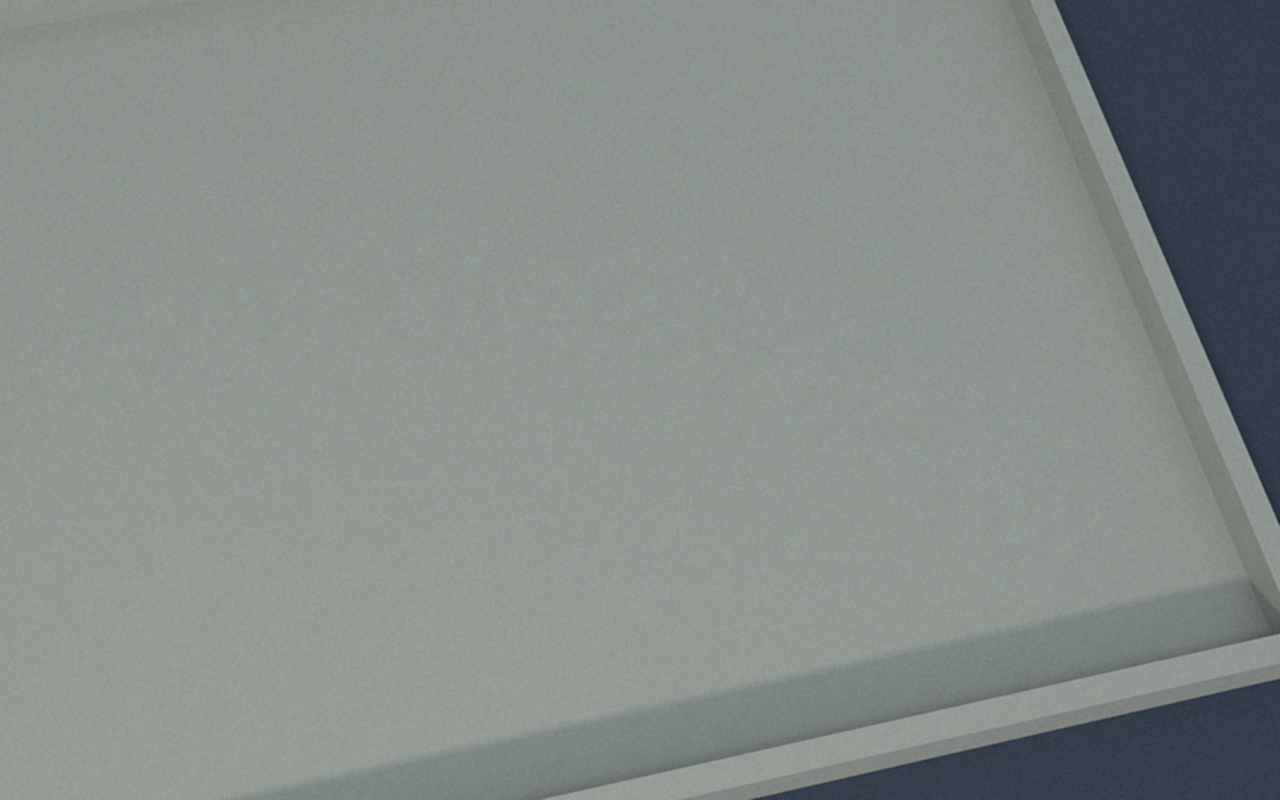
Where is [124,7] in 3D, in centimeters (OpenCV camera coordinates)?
(-10.4, -7.9, 34.8)

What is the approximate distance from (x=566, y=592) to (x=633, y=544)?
0.58 inches

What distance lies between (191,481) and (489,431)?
53 millimetres

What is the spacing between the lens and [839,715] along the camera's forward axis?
29.0 centimetres

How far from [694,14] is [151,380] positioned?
0.133m

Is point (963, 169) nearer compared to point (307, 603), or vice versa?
point (307, 603)

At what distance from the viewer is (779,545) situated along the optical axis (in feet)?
0.994

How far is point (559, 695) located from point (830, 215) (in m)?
0.109

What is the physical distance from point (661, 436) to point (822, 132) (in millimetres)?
75

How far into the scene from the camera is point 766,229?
332 mm

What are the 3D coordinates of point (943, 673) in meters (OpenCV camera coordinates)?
(0.052, 0.047, 0.294)

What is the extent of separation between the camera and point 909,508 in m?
0.307

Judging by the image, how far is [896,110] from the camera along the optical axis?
0.346 m

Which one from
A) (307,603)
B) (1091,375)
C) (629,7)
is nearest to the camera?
(307,603)

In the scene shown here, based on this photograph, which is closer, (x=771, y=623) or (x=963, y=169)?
(x=771, y=623)

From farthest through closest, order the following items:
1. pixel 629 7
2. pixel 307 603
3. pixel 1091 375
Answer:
pixel 629 7
pixel 1091 375
pixel 307 603

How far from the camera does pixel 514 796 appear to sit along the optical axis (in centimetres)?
28.1

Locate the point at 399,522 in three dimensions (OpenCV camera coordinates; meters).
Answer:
(-0.042, 0.021, 0.302)

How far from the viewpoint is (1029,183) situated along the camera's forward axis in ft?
1.115

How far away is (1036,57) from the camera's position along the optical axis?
0.352 meters

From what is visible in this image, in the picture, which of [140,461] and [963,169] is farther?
[963,169]

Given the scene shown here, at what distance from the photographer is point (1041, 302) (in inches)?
12.90

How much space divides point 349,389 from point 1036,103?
150mm
